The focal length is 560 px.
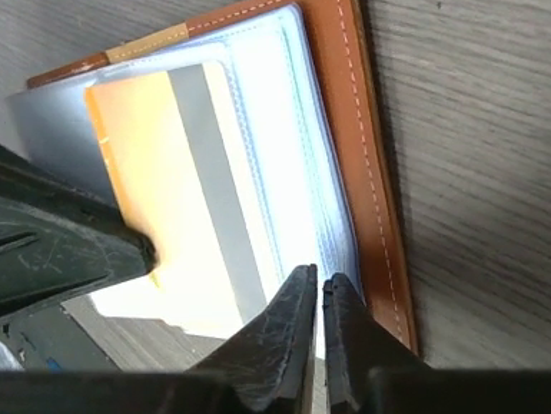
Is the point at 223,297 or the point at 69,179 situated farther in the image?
the point at 69,179

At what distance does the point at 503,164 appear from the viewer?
0.371ft

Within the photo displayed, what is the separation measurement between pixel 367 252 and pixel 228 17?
7.4 cm

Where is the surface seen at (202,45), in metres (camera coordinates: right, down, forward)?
(-0.019, -0.043, 0.152)

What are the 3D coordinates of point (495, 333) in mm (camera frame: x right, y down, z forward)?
(51, 29, 124)

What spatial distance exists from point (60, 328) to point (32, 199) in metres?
0.199

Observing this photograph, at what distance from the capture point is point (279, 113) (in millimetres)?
142

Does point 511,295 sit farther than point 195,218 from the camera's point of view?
No

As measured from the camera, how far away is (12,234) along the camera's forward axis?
0.187m

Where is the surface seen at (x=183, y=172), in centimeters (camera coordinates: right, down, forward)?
(-2.7, -1.0, 17.1)

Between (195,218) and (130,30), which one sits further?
(130,30)

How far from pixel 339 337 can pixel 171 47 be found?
103 millimetres

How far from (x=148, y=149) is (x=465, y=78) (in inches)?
3.97

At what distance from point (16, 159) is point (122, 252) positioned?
5.0 centimetres

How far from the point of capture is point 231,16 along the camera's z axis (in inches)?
6.05

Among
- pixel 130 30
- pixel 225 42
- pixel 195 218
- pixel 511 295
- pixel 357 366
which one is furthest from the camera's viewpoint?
pixel 130 30

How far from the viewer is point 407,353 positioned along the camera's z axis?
0.087m

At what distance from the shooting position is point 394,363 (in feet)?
0.271

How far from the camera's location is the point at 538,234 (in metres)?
0.111

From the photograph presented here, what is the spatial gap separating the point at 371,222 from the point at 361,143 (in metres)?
0.020

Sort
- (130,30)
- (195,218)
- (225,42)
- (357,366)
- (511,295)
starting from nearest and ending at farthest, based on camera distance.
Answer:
1. (357,366)
2. (511,295)
3. (225,42)
4. (195,218)
5. (130,30)

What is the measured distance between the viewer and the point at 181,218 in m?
0.179

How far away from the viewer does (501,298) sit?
0.398ft
